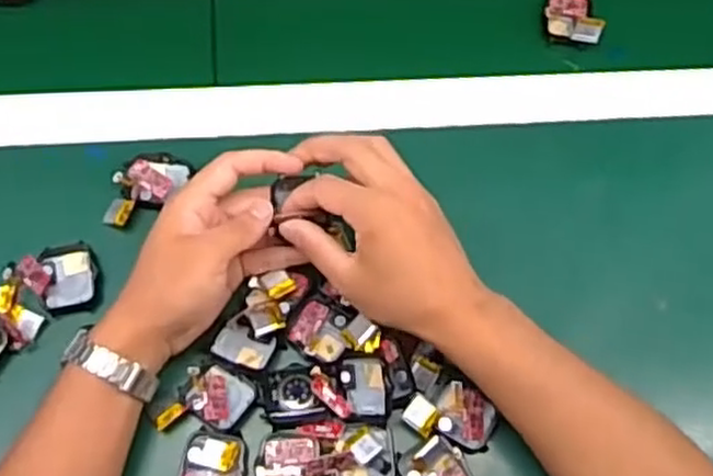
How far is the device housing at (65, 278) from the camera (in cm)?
52.6
